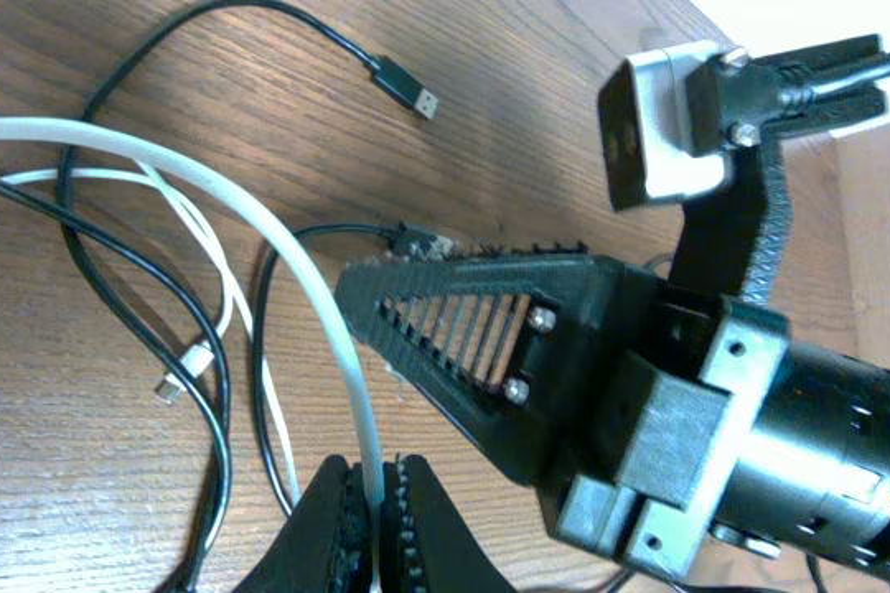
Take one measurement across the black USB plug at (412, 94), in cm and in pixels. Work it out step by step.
True size ≈ 3.9 cm
Endpoints: (379, 68), (434, 112)
Size in the image = √((434 - 379)² + (112 - 68)²) = 70 px
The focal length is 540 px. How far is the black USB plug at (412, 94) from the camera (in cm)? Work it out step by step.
Distance from the camera = focal length · true size / size in the image = 540 · 3.9 / 70 = 30.1 cm
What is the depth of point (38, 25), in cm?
18.8
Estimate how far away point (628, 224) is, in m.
0.417
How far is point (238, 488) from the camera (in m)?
0.212
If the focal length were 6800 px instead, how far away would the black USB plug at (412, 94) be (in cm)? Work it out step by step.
Distance from the camera = focal length · true size / size in the image = 6800 · 3.9 / 70 = 378.9 cm
